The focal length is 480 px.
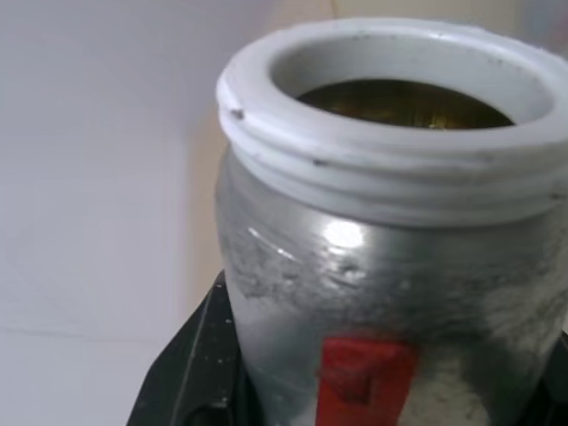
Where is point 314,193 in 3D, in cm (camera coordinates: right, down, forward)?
(0.3, -0.2, 5.1)

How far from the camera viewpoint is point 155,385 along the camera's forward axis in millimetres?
61

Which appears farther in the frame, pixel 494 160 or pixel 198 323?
pixel 198 323

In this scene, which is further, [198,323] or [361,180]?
[198,323]

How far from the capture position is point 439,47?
6.1 cm

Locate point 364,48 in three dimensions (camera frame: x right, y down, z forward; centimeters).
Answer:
(1.1, -2.1, 6.2)

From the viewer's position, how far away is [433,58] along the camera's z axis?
0.202 feet

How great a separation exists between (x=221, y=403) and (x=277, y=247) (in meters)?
0.021

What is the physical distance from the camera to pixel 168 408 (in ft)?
0.189

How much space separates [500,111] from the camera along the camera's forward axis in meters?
0.061

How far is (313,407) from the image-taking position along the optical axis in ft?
0.185

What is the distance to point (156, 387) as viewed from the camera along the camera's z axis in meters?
0.061

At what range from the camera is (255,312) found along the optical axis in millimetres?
57

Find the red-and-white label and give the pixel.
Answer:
(358, 414)
